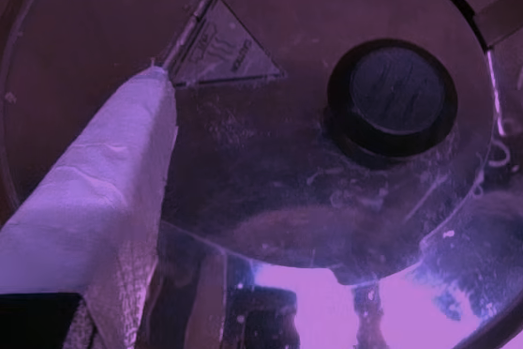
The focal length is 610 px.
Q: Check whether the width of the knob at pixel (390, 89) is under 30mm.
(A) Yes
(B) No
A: B
